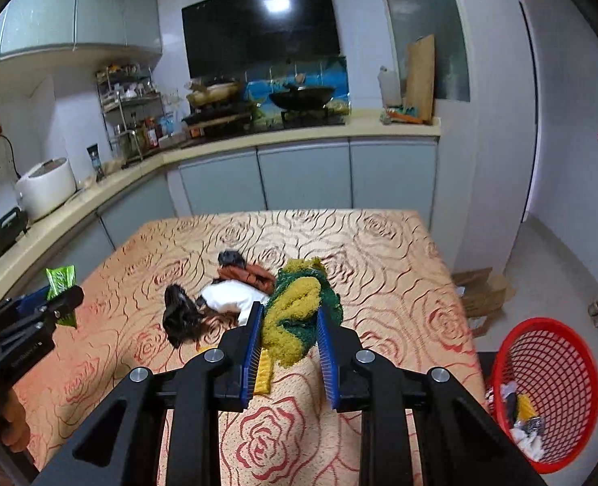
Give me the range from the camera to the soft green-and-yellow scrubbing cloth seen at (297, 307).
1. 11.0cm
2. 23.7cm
1.

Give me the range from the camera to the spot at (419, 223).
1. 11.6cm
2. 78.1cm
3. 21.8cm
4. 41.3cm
4.

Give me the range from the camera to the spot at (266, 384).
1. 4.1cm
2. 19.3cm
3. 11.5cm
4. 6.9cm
2.

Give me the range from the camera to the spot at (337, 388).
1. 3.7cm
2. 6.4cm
2.

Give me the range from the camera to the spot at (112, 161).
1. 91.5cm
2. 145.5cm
1.

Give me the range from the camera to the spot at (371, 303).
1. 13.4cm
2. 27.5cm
2.

